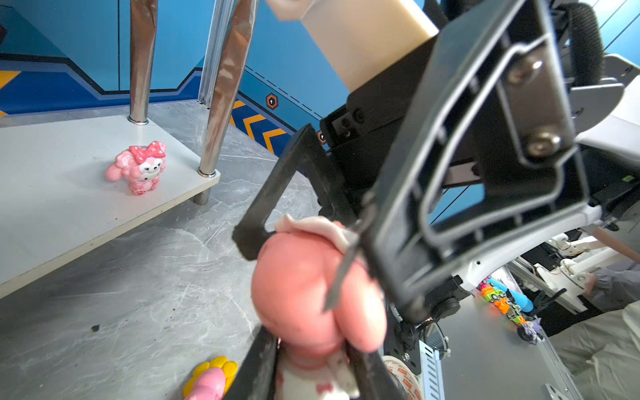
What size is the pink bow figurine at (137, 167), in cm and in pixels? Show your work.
True size ≈ 5.6 cm
Opposite edges: (129, 183), (152, 142)
Size in the image = √((152 − 129)² + (183 − 142)²) = 47 px
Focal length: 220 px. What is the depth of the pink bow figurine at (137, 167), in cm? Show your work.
Distance = focal length × true size / size in the image = 220 × 5.6 / 47 = 26.2 cm
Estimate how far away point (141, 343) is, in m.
0.251
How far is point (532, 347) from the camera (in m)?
0.617
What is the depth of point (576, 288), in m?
0.955
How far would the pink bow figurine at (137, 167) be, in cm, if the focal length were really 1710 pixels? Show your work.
Distance = focal length × true size / size in the image = 1710 × 5.6 / 47 = 203.7 cm
